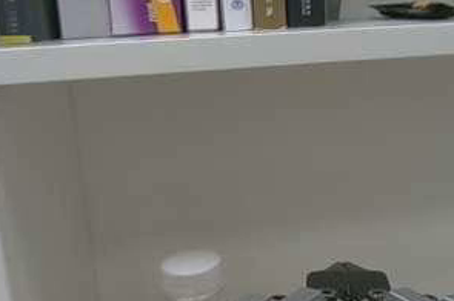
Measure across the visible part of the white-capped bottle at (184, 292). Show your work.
True size ≈ 3.3 cm
Opposite edges: (164, 294), (222, 289)
Apparent size = √((222 − 164)² + (294 − 289)²) = 58 px
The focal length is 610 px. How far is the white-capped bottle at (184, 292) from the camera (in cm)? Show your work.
Distance from the camera = focal length × true size / apparent size = 610 × 3.3 / 58 = 34.7 cm
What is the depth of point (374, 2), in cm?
53.7
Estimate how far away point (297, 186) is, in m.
0.559
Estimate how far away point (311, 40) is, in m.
0.310
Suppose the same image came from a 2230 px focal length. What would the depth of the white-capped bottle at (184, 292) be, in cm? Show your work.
Distance from the camera = focal length × true size / apparent size = 2230 × 3.3 / 58 = 126.9 cm
